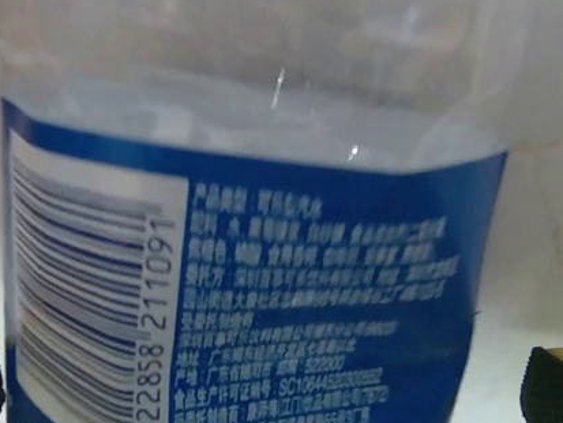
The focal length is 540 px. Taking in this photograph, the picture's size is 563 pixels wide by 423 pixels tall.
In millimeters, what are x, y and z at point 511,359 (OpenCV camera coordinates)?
(45, 29, 109)

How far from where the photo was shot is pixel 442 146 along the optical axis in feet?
0.308

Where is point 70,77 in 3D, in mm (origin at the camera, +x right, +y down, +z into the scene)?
(-41, -26, 100)

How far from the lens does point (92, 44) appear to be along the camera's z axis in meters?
0.098

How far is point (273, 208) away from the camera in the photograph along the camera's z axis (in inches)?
1.95

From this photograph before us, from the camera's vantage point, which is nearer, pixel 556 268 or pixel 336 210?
pixel 336 210

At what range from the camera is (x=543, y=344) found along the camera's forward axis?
0.107 meters

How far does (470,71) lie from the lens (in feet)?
0.303

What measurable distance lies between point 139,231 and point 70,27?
0.218 ft

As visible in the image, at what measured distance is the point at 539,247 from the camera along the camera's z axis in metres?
0.101

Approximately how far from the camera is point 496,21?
0.292 feet

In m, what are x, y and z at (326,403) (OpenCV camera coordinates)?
(0.005, 0.021, 0.061)

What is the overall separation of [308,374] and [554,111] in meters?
0.065

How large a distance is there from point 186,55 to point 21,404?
6.3 centimetres

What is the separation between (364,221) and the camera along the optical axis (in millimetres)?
53

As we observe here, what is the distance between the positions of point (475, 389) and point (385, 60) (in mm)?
68

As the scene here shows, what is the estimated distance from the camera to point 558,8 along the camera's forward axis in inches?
3.44

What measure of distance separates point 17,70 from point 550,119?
100 mm

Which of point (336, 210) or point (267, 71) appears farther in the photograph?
point (267, 71)

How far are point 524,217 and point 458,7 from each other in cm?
3.9

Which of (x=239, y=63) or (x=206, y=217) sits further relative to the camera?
(x=239, y=63)
